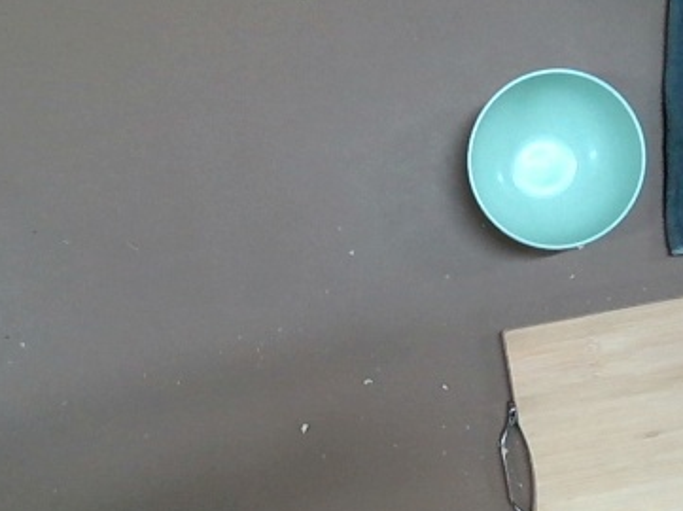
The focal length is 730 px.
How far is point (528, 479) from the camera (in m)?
0.609
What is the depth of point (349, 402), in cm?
61.0
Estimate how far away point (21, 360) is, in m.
0.610
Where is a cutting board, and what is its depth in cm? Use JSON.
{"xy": [674, 438], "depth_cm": 59.9}
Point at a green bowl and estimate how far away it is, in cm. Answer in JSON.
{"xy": [557, 161], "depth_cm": 58.3}
